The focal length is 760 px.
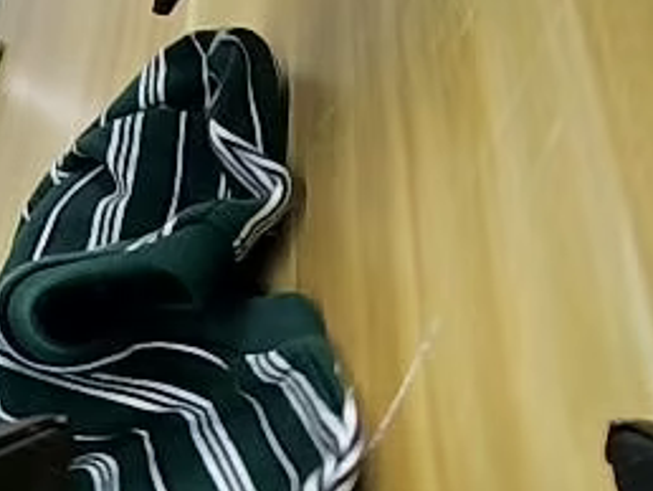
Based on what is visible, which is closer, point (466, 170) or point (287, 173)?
point (466, 170)

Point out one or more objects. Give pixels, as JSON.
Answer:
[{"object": "T-shirt", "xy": [140, 454]}]

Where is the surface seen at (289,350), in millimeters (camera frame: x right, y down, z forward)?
(-10, 29, 206)

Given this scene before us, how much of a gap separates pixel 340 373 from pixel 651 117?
0.304ft

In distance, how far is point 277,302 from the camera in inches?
8.60

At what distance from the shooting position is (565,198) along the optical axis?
0.170m

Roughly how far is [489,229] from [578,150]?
0.026 metres

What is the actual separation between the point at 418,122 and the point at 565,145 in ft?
0.177

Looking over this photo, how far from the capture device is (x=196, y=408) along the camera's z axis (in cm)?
21.1

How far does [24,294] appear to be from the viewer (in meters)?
0.201

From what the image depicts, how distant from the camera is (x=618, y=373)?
5.61 inches

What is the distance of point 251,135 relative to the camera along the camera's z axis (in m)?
0.262

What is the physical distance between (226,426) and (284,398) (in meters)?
0.019

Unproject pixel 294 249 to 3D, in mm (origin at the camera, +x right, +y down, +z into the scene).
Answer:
(-10, 2, 245)

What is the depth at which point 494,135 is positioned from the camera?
196 mm

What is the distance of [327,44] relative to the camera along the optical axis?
28.2 cm
